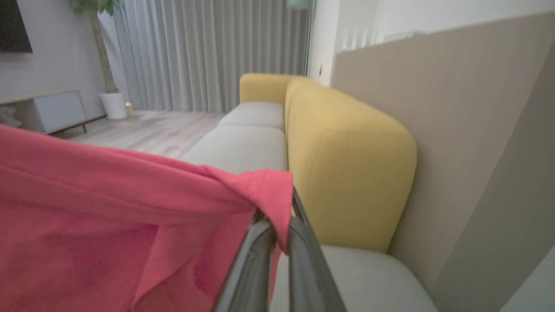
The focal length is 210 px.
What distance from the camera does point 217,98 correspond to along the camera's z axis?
11.877ft

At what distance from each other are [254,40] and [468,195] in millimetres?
3621

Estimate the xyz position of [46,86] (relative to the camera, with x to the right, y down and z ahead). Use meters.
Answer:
(-2.564, -0.965, 2.222)

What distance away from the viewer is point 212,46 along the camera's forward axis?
329.8 centimetres

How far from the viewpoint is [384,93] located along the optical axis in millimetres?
811

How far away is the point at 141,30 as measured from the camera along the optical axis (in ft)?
10.581

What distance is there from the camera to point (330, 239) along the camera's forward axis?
64.6cm

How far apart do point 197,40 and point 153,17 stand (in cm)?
72.3

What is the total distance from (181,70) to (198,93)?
425 millimetres

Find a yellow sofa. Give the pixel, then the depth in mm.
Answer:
(347, 164), 539 mm

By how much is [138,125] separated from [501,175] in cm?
345.8

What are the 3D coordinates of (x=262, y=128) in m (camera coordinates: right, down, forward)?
(-0.117, -0.344, 1.614)

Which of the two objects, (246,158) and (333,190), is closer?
(333,190)

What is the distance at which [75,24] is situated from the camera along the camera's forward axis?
2.470 meters

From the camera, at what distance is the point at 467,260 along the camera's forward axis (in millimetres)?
467

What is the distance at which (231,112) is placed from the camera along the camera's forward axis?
211.8 centimetres

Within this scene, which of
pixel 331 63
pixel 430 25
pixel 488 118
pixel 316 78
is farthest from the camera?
pixel 316 78

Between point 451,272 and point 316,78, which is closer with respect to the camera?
point 451,272
